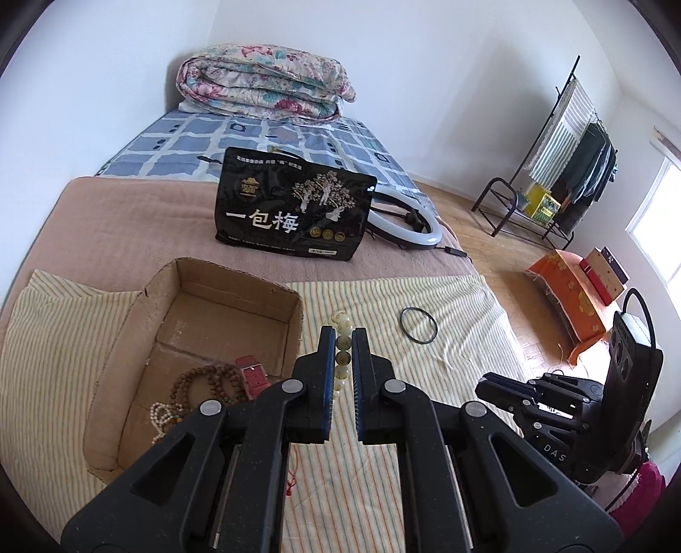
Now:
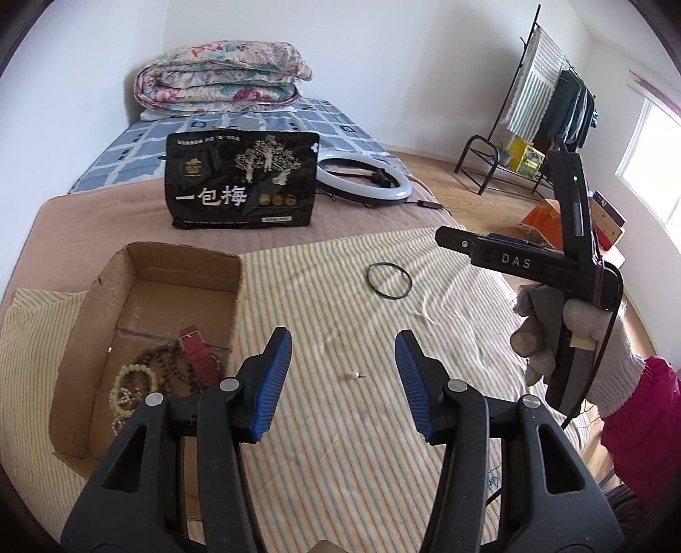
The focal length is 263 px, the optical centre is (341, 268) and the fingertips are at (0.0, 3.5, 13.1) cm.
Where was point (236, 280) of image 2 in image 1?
[289, 312]
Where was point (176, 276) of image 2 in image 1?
[224, 297]
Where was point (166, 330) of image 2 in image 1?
[211, 351]
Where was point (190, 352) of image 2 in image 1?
[254, 384]
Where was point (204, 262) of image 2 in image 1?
[260, 291]
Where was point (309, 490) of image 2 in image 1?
[339, 507]
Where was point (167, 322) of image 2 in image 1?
[212, 342]
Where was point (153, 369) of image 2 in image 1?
[196, 388]
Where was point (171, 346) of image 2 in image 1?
[219, 369]
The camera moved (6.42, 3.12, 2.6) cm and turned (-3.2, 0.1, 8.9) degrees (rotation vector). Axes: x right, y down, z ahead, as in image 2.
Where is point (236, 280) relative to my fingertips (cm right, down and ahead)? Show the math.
In image 1: (289, 312)
Lens distortion: too large to triangulate
Depth by eye ≈ 28.6 cm
Right of the camera ≈ -12.1 cm
Down from the camera ≈ 1.4 cm
From the fingertips = (right, down, depth) − fingertips = (-12.1, 1.4, 28.6) − (0.0, 3.5, 13.1) = (-12.1, -2.1, 15.5) cm
Between the fingers? no
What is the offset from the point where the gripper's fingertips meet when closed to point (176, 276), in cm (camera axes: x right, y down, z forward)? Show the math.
In image 1: (224, 297)
Lens distortion: too large to triangulate
Depth by eye ≈ 27.7 cm
Right of the camera ≈ -20.3 cm
Down from the camera ≈ 1.0 cm
From the fingertips = (right, down, depth) − fingertips = (-20.3, 1.0, 27.7) − (0.0, 3.5, 13.1) = (-20.3, -2.5, 14.6) cm
Between the fingers? no
